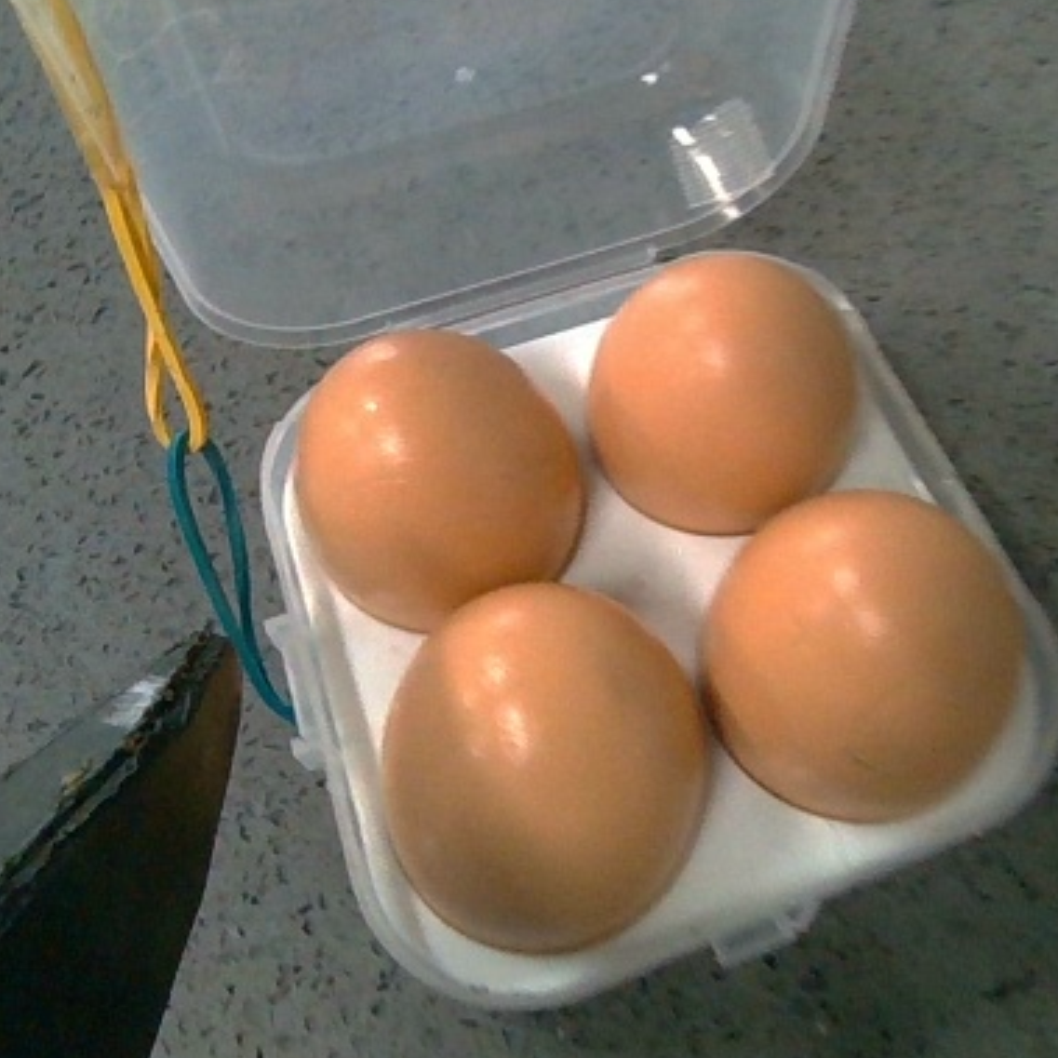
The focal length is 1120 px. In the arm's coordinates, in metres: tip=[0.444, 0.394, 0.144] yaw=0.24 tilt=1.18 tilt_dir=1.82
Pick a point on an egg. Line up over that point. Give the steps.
Egg: pixel (540, 760)
Spot straight below the gripper: (650, 797)
Error right in the image ≈ -0.013 m
Error up in the image ≈ 0.003 m
Image right, in the arm's axes = (cos(yaw), sin(yaw)) = (cos(0.24), sin(0.24)) = (0.971, 0.238)
Image up, in the arm's axes = (-sin(yaw), cos(yaw)) = (-0.238, 0.971)
Move = error right · image right + error up · image up = -0.013 · (0.971, 0.238) + 0.003 · (-0.238, 0.971) = (-0.013, 0.000) m
Goal = tip + move = (0.444, 0.394) + (-0.013, 0.000) = (0.431, 0.394) m
Length of the move = √((-0.013)² + 0.000²) = 0.013 m
Already lined up (within 0.02 m)? 0.013 < 0.02, so yes
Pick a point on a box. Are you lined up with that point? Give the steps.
Box: pixel (612, 953)
Spot straight below the gripper: (650, 797)
Error right in the image ≈ -0.005 m
Error up in the image ≈ -0.012 m
Image right, in the arm's axes = (cos(yaw), sin(yaw)) = (cos(0.24), sin(0.24)) = (0.971, 0.238)
Image up, in the arm's axes = (-sin(yaw), cos(yaw)) = (-0.238, 0.971)
Move = error right · image right + error up · image up = -0.005 · (0.971, 0.238) + (-0.012) · (-0.238, 0.971) = (-0.002, -0.013) m
Goal = tip + move = (0.444, 0.394) + (-0.002, -0.013) = (0.442, 0.381) m
Length of the move = √((-0.002)² + (-0.013)²) = 0.013 m
Lined up (within 0.02 m)? 0.013 < 0.02, so yes
